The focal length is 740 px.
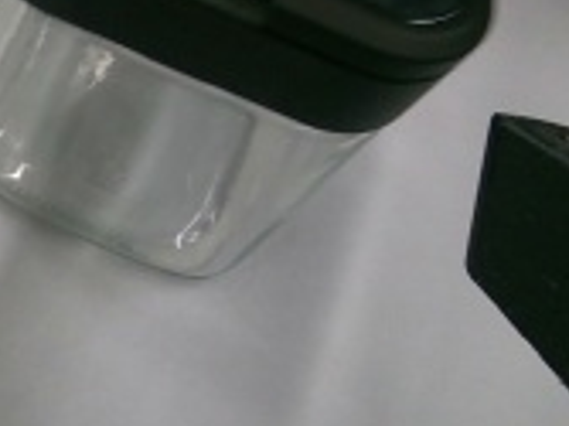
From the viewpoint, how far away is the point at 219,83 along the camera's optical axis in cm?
10.1

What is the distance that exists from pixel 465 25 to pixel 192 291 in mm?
85

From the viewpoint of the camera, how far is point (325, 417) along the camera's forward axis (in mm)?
164

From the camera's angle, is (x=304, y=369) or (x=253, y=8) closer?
(x=253, y=8)

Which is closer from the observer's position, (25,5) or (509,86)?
(25,5)

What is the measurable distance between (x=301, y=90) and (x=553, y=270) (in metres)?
0.037

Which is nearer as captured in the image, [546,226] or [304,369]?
[546,226]

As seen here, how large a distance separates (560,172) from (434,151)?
0.121 meters

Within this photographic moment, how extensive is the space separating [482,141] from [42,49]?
150 mm

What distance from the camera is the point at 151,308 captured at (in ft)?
0.516

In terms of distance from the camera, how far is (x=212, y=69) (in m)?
0.099

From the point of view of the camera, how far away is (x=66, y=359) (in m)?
0.145

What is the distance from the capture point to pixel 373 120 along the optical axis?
0.107m

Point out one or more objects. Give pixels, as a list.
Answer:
- jar (165, 148)

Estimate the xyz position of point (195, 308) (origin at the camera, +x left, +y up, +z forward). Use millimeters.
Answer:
(20, -21, 162)

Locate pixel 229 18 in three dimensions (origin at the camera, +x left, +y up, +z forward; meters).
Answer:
(0.007, 0.024, 0.092)

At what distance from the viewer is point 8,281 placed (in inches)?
5.75

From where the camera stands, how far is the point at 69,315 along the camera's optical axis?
14.9cm
